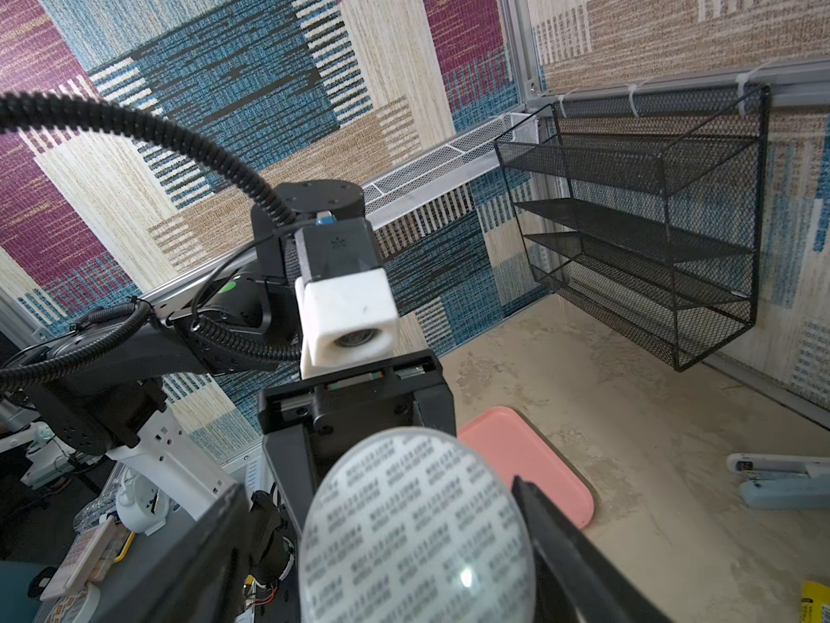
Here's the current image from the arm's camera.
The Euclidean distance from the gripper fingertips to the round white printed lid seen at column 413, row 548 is 15 millimetres.
